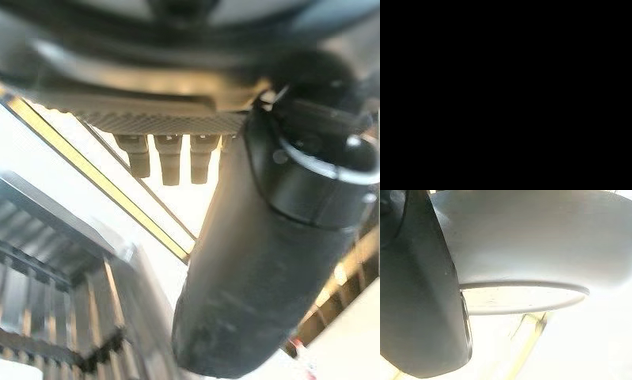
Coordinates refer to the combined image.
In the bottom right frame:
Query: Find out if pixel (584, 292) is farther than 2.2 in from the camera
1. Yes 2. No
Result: 1. Yes
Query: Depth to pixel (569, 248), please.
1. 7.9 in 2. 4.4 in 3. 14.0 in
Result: 2. 4.4 in
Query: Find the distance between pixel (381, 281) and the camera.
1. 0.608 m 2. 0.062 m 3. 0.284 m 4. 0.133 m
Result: 2. 0.062 m
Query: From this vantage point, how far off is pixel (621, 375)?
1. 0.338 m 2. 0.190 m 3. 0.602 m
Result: 1. 0.338 m
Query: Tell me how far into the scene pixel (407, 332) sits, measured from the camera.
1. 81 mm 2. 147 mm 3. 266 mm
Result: 1. 81 mm
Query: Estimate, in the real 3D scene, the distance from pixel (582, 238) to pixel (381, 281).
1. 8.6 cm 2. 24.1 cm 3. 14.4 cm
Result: 1. 8.6 cm
